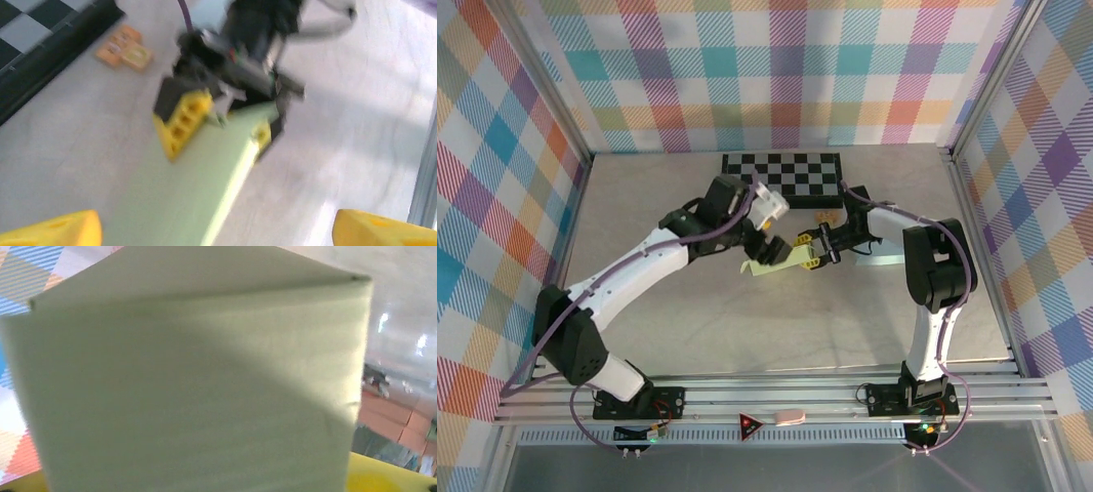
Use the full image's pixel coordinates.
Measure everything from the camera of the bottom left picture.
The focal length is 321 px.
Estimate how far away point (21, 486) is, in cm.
6.5
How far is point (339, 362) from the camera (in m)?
0.047
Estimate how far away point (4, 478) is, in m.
0.692
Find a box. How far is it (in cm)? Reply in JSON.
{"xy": [195, 397], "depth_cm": 4.5}
